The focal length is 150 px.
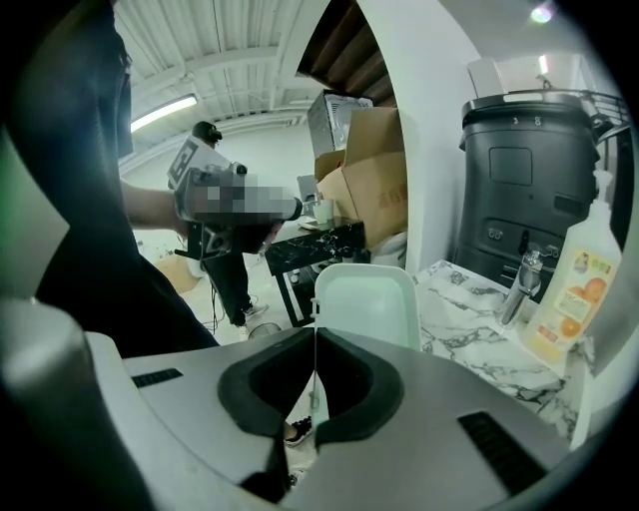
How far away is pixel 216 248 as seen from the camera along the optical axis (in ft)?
0.585

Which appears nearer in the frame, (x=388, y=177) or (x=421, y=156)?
(x=421, y=156)

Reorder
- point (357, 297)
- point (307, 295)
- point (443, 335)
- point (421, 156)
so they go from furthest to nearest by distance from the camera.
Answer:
point (307, 295) > point (421, 156) > point (443, 335) > point (357, 297)

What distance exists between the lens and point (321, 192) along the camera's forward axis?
1084mm

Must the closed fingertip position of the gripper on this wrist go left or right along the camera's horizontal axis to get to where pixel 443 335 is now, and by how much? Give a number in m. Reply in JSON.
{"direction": "right", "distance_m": 0.330}

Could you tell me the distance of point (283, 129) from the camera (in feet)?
8.326

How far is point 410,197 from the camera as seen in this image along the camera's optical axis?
2.102 feet

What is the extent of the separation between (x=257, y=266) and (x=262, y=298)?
964mm

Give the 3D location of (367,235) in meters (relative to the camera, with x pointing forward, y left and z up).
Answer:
(0.792, -0.263, 0.095)

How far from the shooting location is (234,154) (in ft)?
8.011

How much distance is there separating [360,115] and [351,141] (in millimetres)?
114

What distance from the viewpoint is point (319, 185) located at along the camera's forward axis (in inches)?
41.59

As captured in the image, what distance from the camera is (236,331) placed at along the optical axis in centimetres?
125.7

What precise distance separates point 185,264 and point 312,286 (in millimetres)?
2426

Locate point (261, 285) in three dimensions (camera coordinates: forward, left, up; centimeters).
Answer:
(196.1, 79.5, -45.8)

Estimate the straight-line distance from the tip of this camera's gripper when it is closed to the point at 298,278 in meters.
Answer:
1.199

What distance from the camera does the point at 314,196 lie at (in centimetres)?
291.9

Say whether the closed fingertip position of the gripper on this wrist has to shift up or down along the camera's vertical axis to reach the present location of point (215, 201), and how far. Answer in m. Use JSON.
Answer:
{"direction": "up", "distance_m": 0.111}

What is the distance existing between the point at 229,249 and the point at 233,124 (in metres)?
3.384

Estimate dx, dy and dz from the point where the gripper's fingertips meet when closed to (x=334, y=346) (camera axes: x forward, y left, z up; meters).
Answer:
(-0.026, -0.016, -0.003)

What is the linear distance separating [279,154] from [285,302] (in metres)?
3.018

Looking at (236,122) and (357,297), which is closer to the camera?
(357,297)

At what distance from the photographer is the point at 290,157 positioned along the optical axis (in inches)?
108.02

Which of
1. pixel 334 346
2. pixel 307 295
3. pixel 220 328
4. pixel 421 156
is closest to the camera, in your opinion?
pixel 334 346

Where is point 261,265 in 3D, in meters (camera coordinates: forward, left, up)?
(2.529, 1.015, -0.236)

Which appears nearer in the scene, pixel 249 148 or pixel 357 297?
pixel 357 297

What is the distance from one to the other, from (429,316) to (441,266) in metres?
0.139
